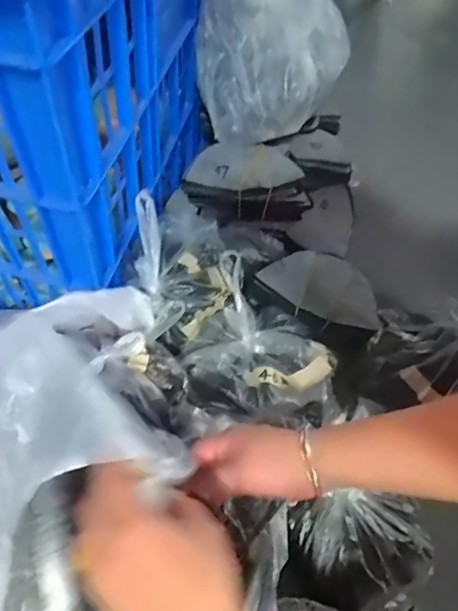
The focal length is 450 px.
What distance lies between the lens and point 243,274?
1.945 ft

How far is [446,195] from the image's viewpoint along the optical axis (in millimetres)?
1421

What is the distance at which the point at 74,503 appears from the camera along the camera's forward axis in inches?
12.03

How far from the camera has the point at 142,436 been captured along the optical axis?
0.360 m

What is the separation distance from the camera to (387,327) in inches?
22.77

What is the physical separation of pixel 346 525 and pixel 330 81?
1.817ft

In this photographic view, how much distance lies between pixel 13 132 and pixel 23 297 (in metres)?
0.255

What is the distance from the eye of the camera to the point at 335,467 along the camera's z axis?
1.091 feet

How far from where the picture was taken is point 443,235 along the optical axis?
0.739 meters

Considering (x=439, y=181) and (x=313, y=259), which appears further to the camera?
(x=439, y=181)

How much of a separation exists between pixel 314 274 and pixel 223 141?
234 mm

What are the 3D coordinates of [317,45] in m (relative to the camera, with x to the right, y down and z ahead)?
(0.121, -0.357, 0.626)

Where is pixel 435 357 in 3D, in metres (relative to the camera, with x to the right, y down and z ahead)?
(0.241, 0.061, 0.539)

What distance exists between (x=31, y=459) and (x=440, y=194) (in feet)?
4.900

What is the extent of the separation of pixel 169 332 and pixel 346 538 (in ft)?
0.911

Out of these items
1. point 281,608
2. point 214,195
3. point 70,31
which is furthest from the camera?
point 214,195

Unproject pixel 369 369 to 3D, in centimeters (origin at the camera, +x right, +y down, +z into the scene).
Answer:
(17.3, 8.0, 56.7)

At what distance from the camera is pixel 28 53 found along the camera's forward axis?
0.279 metres

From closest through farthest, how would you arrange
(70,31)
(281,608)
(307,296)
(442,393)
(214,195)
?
(70,31)
(281,608)
(442,393)
(307,296)
(214,195)

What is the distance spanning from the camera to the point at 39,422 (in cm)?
30.6

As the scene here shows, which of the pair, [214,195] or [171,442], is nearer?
[171,442]

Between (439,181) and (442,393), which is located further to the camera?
(439,181)

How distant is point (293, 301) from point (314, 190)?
0.811 feet
